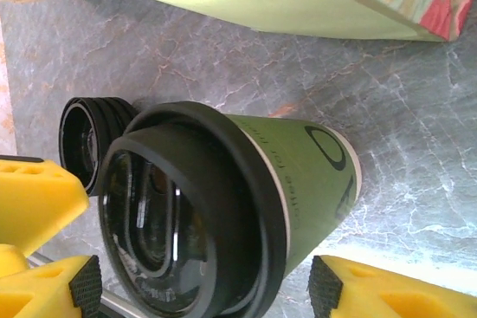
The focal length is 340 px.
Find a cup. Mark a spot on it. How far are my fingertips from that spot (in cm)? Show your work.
Where the fingertips would meet: pixel (204, 270), depth ≈ 9.3 cm
Cup: pixel (217, 215), depth ≈ 9.8 cm
Ahead = object depth - fingertip depth = 9.8 - 9.3 = 0.5 cm
Right of the fingertips ≈ 0.4 cm
Down from the fingertips ≈ -1.4 cm
Straight-line distance = sqrt(ahead^2 + right^2 + down^2) = sqrt(0.5^2 + 0.4^2 + (-1.4)^2) = 1.5 cm
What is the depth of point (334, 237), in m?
0.199
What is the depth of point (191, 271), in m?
0.108
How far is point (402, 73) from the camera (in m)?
0.165
